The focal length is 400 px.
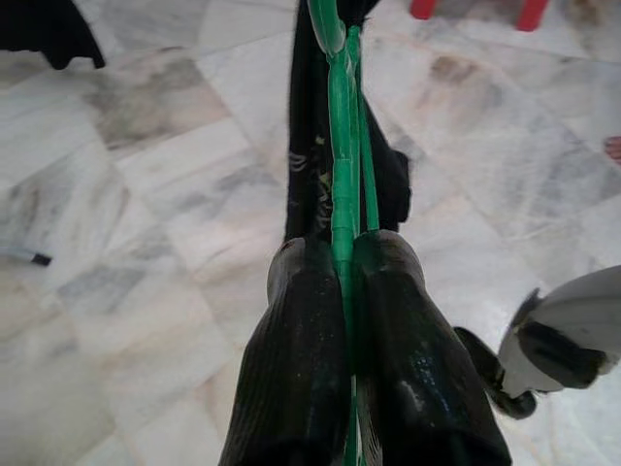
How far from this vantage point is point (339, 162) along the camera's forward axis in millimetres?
112

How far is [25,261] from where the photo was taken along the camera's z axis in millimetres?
900

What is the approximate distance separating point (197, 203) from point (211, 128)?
205 mm

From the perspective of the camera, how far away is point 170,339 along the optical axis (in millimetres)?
824

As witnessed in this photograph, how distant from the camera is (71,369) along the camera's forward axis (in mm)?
821

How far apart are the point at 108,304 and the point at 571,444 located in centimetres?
94.5

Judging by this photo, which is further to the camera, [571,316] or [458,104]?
[458,104]

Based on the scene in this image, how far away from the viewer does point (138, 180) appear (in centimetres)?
95.2

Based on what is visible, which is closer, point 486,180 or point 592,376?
point 592,376

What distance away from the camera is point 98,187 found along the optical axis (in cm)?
95.2

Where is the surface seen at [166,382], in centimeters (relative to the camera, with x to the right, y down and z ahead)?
(-30.0, 30.0, 79.7)

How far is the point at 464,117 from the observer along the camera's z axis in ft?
3.249

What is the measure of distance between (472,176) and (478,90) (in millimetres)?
252

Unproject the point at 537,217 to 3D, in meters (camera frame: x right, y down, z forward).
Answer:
(0.505, -0.036, 0.894)

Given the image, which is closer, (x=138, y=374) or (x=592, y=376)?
(x=592, y=376)

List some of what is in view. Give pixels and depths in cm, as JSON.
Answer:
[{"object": "green bar", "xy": [342, 208], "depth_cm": 10.3}]

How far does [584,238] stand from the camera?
87.4 centimetres

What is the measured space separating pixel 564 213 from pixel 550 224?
0.151ft
